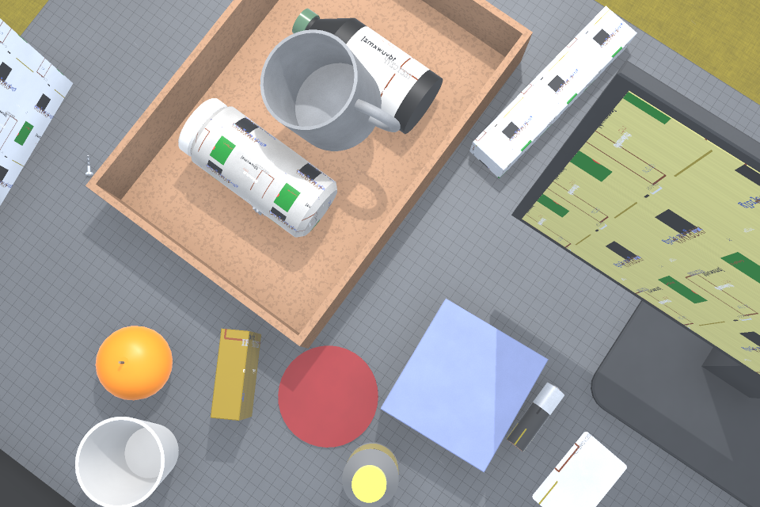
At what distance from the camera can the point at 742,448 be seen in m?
0.79

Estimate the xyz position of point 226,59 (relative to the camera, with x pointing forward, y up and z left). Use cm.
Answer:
(84.9, 20.7, 16.3)

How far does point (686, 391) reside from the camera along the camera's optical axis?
31.30 inches

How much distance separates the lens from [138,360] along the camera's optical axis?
75.5 cm

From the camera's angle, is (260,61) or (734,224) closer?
(734,224)

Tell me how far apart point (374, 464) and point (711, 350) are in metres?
0.36

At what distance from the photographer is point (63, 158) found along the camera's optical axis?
85.2 centimetres

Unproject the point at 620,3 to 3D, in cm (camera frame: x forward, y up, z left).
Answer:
(180.1, 56.4, -54.2)

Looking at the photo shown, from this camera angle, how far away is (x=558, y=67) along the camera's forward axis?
32.19 inches

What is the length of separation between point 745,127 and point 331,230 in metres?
0.45

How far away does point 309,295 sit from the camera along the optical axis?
82.3 centimetres

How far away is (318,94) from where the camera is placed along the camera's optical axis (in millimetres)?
792

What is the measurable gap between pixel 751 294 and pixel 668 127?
0.18 meters

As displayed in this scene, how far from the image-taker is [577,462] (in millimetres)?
796

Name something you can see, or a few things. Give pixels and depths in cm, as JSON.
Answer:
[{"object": "box", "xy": [464, 384], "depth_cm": 75.2}, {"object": "coaster", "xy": [328, 396], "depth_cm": 80.7}]

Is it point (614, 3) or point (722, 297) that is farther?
point (614, 3)

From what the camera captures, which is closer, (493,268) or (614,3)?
(493,268)

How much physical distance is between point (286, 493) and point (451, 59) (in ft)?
1.58
